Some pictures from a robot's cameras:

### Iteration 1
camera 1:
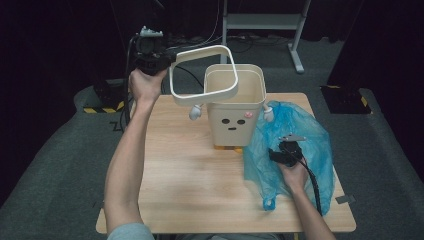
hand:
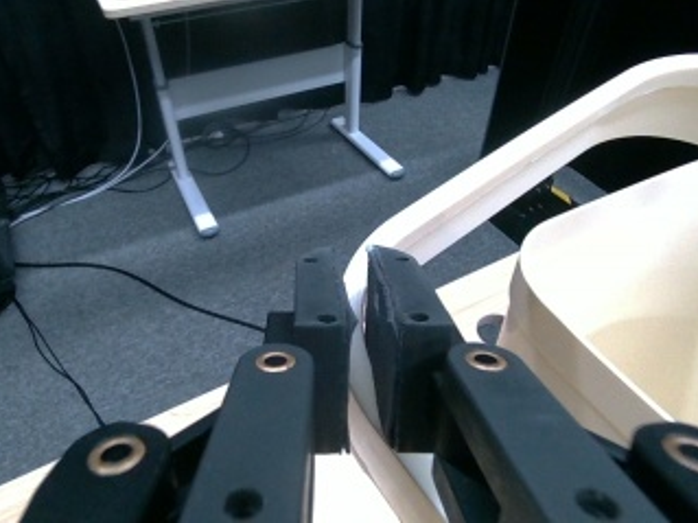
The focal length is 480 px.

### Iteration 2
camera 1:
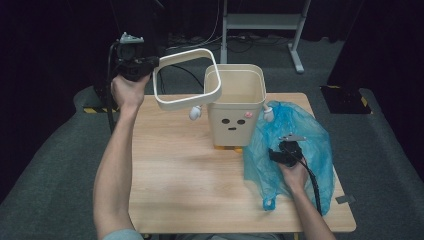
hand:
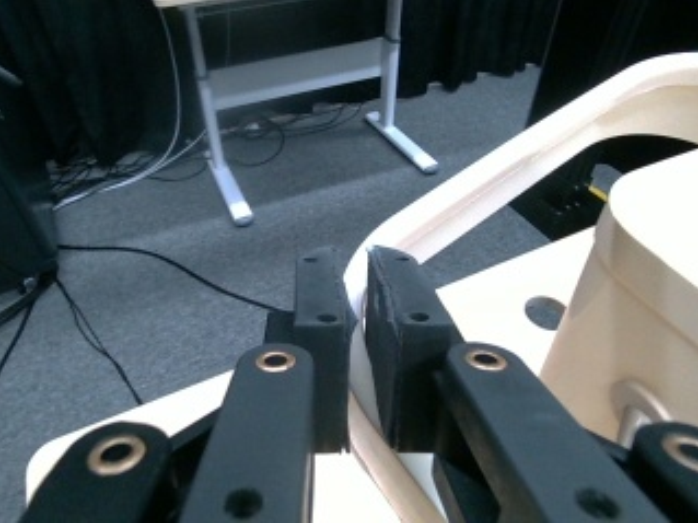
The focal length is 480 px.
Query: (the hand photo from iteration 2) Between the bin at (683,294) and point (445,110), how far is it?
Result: 221 centimetres
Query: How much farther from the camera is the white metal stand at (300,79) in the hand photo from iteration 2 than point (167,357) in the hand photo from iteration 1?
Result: 58 centimetres
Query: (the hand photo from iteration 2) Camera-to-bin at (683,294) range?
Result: 18 centimetres
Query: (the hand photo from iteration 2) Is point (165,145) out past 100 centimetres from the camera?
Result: yes
